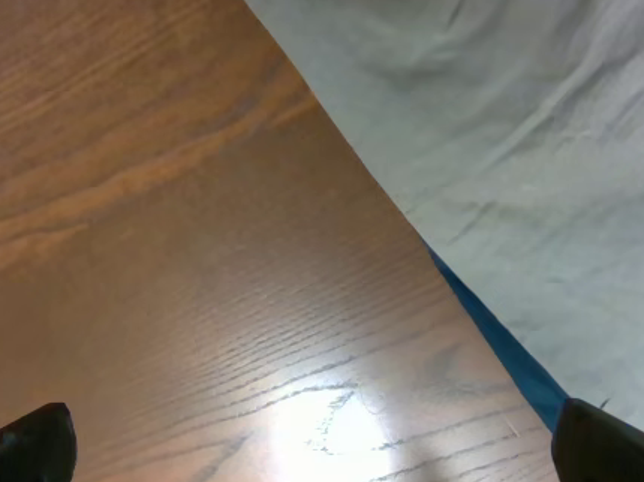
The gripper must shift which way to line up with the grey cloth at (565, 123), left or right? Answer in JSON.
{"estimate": "right"}
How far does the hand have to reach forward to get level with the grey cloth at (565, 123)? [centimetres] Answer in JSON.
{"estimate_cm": 23}
